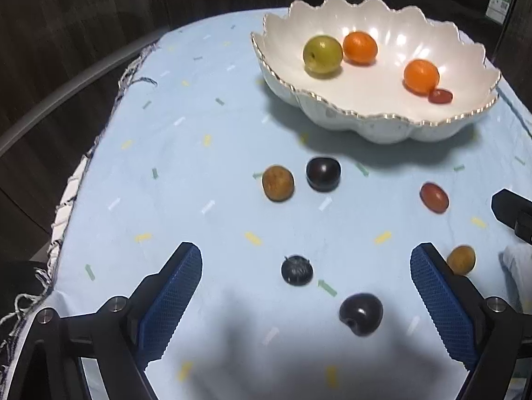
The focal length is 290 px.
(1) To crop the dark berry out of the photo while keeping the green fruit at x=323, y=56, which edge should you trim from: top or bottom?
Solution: Bottom.
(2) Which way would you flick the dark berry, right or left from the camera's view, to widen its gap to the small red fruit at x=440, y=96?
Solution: Left.
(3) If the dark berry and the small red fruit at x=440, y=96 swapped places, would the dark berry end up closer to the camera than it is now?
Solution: No.
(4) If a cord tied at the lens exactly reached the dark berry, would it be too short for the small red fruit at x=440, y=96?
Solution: Yes.
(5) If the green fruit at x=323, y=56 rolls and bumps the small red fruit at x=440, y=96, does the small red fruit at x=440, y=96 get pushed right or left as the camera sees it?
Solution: Right.
